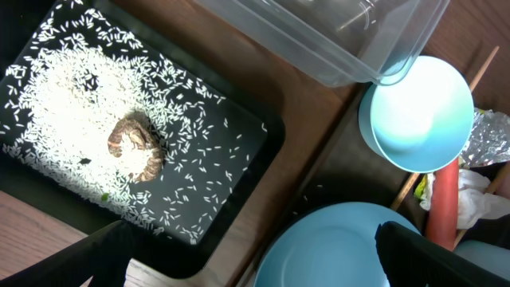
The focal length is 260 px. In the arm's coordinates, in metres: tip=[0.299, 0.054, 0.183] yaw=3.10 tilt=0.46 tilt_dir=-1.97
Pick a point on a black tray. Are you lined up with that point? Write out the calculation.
Black tray: at (178, 258)
Where the gripper would land: (226, 169)
Gap right in the image: about -0.050 m
Gap up in the image: about -0.093 m
Image right, in the arm's axes = (cos(yaw), sin(yaw)) = (cos(3.10), sin(3.10)) = (-0.999, 0.042)
Image up, in the arm's axes = (-sin(yaw), cos(yaw)) = (-0.042, -0.999)
Move = gap right * image right + gap up * image up = -0.050 * (-0.999, 0.042) + (-0.093) * (-0.042, -0.999) = (0.054, 0.091) m
Goal = tip + move = (0.299, 0.054) + (0.054, 0.091) = (0.353, 0.145) m
Distance to move = sqrt(0.054^2 + 0.091^2) = 0.106 m
Lined up (within 0.02 m)? 0.106 >= 0.02, so no
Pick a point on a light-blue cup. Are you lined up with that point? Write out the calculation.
Light-blue cup: at (415, 115)
Where the gripper would land: (226, 169)
Gap right in the image: about 0.225 m
Gap up in the image: about 0.062 m
Image right, in the arm's axes = (cos(yaw), sin(yaw)) = (cos(3.10), sin(3.10)) = (-0.999, 0.042)
Image up, in the arm's axes = (-sin(yaw), cos(yaw)) = (-0.042, -0.999)
Move = gap right * image right + gap up * image up = 0.225 * (-0.999, 0.042) + 0.062 * (-0.042, -0.999) = (-0.227, -0.052) m
Goal = tip + move = (0.299, 0.054) + (-0.227, -0.052) = (0.072, 0.002) m
Distance to move = sqrt((-0.227)^2 + (-0.052)^2) = 0.233 m
Lined up (within 0.02 m)? 0.233 >= 0.02, so no
